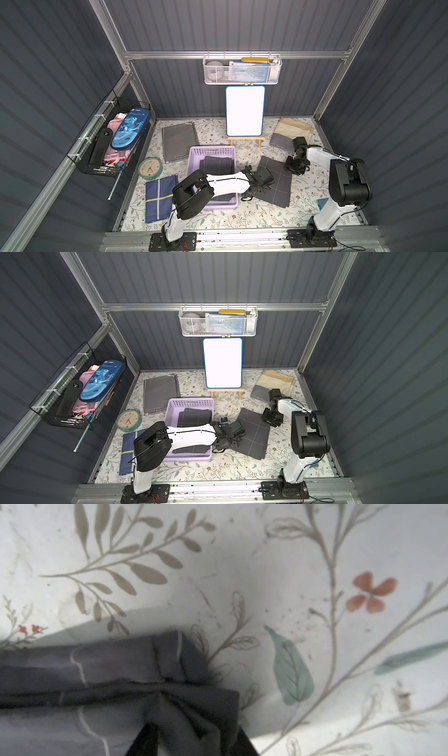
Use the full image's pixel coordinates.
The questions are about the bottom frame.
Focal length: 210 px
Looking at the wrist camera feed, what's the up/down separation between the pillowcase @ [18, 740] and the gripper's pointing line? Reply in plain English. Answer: Approximately 0.010 metres down.
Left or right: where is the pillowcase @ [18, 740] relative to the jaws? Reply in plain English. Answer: Left!
